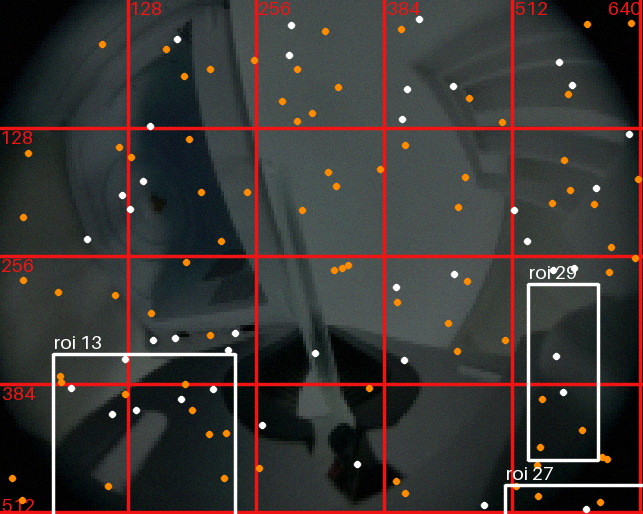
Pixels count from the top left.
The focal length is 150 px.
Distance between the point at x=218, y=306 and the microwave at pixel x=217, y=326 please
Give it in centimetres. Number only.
2.5

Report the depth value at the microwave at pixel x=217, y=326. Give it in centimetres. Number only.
14.4

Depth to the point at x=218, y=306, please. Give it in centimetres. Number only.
14.4

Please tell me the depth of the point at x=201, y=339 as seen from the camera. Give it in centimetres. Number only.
14.9

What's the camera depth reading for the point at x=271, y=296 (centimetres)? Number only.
13.6

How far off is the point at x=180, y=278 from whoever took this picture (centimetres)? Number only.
19.9

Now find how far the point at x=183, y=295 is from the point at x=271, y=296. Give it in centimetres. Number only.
15.0

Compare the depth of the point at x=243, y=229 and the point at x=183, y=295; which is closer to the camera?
point at x=243, y=229

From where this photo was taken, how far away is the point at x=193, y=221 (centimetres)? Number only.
26.3

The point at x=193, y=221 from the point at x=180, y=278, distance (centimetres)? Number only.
13.3

